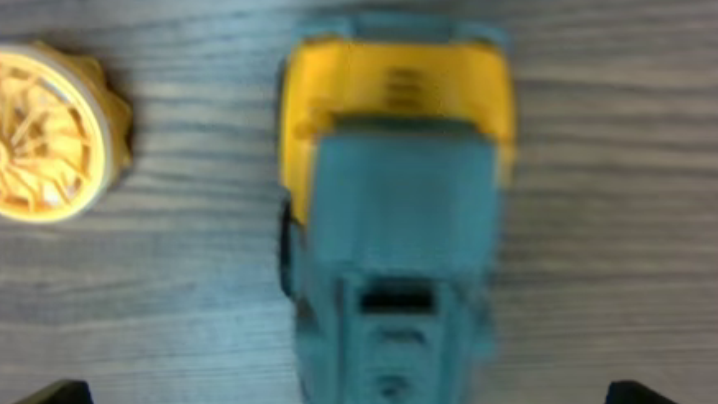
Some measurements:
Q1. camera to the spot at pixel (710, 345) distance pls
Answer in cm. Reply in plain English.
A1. From the viewpoint of this photo, the spot at pixel (710, 345) is 20.7 centimetres away.

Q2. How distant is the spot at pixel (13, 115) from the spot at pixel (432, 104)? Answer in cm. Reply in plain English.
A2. The spot at pixel (432, 104) and the spot at pixel (13, 115) are 11.6 centimetres apart.

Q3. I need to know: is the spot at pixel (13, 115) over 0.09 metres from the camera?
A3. yes

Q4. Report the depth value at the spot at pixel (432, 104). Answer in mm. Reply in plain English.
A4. The depth of the spot at pixel (432, 104) is 121 millimetres.

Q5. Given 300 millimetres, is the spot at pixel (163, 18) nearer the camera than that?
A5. yes

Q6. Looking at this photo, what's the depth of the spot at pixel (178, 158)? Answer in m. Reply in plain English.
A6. From the viewpoint of this photo, the spot at pixel (178, 158) is 0.175 metres away.

